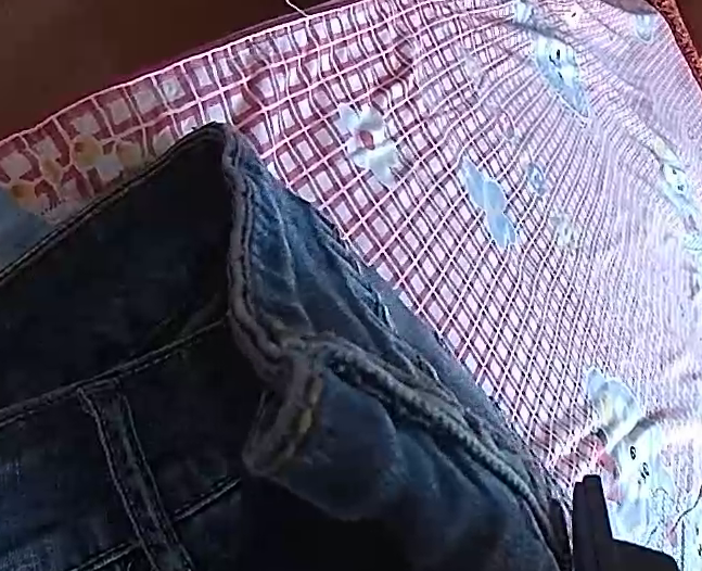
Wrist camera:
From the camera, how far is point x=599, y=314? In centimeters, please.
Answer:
44.3 centimeters
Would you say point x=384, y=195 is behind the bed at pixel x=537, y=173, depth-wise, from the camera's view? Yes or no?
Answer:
No
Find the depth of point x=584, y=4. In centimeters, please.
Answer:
82.5 centimeters
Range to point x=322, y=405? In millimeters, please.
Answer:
94 millimeters
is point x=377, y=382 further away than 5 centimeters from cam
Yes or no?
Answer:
Yes
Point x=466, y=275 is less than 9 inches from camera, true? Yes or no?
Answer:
No
